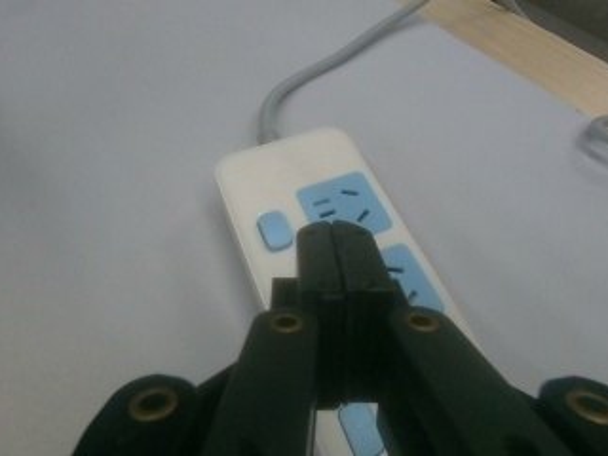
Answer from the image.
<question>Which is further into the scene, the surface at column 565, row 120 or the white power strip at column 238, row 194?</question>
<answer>the surface at column 565, row 120</answer>
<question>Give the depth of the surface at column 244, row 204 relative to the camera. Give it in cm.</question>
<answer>18.6 centimetres</answer>
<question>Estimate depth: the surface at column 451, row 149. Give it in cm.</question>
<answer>24.8 centimetres</answer>
